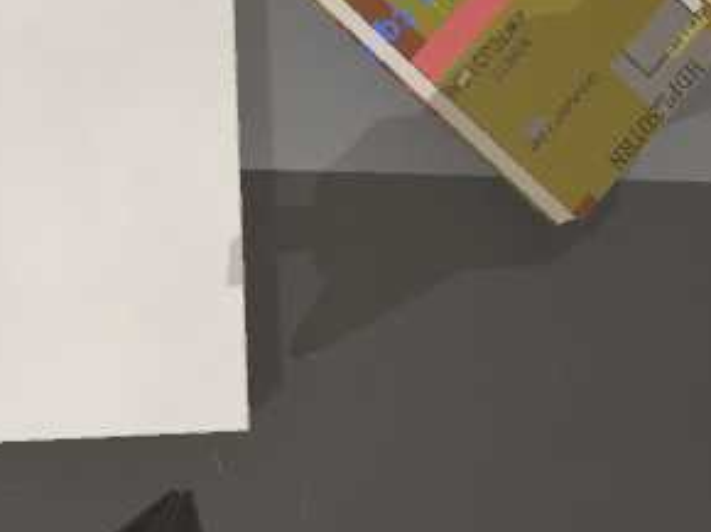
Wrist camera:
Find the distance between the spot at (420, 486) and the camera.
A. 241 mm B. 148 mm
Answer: A
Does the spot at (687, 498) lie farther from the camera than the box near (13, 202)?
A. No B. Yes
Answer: B
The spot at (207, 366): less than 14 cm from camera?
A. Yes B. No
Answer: B
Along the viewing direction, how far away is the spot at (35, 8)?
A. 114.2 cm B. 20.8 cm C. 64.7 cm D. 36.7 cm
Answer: B
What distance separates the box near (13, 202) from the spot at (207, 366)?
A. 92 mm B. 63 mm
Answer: A
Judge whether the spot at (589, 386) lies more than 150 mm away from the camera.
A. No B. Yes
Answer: B
